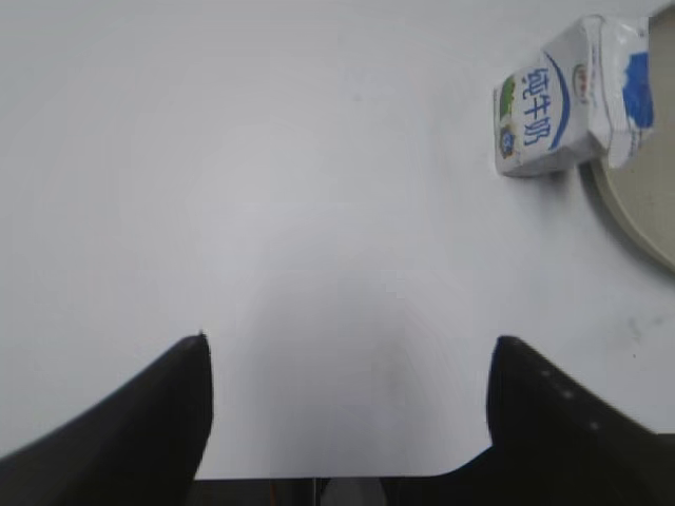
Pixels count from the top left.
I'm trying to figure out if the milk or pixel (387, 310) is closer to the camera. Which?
milk
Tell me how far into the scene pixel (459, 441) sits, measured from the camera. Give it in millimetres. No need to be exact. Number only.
343
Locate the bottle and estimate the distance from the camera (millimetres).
no bottle visible
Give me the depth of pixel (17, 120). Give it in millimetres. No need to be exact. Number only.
336
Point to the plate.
(638, 216)
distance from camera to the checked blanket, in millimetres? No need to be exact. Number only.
no checked blanket in view
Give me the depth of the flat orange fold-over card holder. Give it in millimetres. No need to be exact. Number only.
no flat orange fold-over card holder visible
